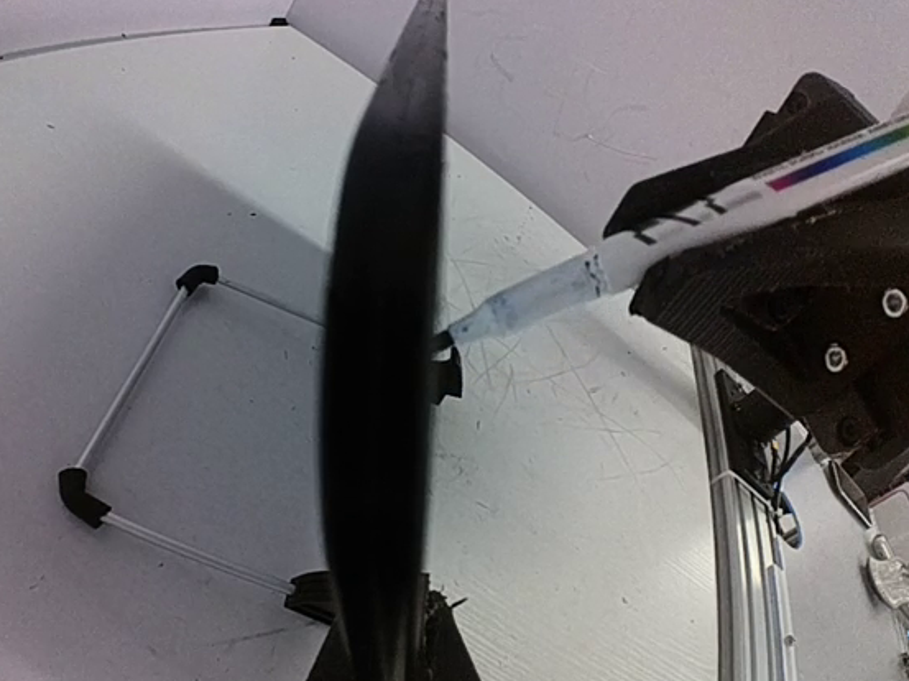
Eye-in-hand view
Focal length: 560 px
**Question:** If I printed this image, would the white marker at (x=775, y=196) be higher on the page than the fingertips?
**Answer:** Yes.

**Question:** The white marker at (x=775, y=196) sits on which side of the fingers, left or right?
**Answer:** Right.

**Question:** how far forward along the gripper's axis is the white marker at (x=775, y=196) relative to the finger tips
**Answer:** 2.6 centimeters.

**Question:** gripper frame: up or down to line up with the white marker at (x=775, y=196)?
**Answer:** Up.

